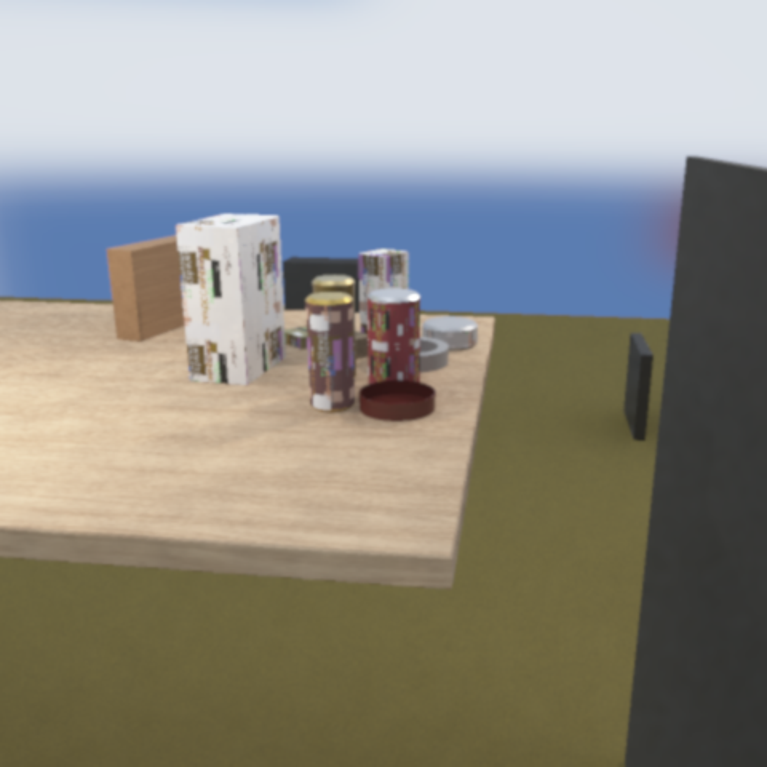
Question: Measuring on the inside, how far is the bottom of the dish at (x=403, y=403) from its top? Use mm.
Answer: 18

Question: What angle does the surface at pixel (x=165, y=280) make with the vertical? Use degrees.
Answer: 0

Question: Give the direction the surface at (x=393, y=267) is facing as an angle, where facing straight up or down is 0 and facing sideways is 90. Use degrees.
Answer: 90

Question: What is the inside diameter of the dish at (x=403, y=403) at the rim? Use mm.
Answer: 88

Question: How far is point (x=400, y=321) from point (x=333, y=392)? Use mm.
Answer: 124

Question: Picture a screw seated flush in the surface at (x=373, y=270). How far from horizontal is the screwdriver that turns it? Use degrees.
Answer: 0

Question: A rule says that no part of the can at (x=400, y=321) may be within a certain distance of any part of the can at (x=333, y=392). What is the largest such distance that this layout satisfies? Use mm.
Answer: 46

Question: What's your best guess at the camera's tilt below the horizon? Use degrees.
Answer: 18

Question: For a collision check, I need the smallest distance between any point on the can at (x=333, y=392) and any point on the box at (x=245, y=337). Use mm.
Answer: 115

